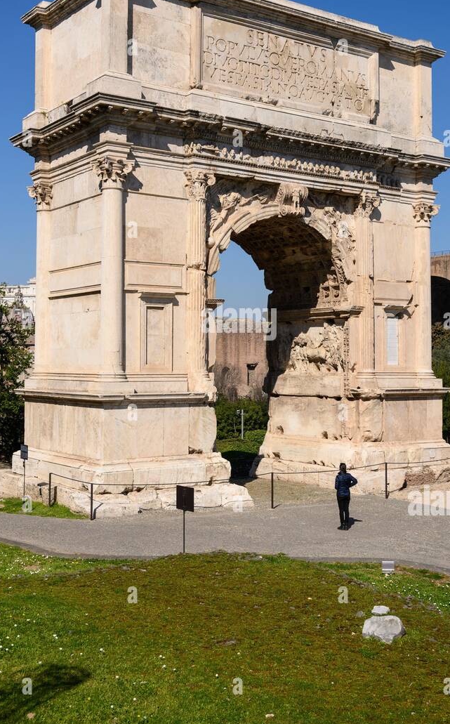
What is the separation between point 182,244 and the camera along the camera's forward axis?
18964 millimetres

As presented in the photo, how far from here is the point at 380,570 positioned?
42.3 ft

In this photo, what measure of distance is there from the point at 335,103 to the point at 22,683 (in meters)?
17.4

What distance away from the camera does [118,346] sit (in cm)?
1776

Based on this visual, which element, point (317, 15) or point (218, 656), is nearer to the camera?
point (218, 656)

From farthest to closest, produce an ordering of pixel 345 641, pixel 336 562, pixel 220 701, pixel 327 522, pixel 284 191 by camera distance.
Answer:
1. pixel 284 191
2. pixel 327 522
3. pixel 336 562
4. pixel 345 641
5. pixel 220 701

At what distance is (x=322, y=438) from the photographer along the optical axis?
22.9 metres

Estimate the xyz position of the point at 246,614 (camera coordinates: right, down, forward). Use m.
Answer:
(0.27, 3.10, 10.41)

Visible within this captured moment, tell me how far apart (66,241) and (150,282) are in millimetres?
2649

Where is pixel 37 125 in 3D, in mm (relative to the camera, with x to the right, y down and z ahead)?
(-4489, -5668, 20230)

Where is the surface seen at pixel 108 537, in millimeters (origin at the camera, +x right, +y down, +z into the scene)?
(-2095, 3157, 15236)

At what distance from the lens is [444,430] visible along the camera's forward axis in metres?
30.3

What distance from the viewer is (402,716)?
727 cm

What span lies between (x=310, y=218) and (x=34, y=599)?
13.3 meters

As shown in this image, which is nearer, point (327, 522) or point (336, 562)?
point (336, 562)

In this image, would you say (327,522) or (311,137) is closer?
(327,522)

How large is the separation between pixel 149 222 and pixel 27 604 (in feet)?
33.0

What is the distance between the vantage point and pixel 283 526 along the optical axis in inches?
656

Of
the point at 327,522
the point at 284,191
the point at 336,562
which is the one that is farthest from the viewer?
the point at 284,191

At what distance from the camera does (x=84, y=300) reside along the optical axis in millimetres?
18902

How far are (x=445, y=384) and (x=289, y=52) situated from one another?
56.5ft

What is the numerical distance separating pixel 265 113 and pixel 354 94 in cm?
331

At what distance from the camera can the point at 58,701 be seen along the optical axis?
7.49 meters
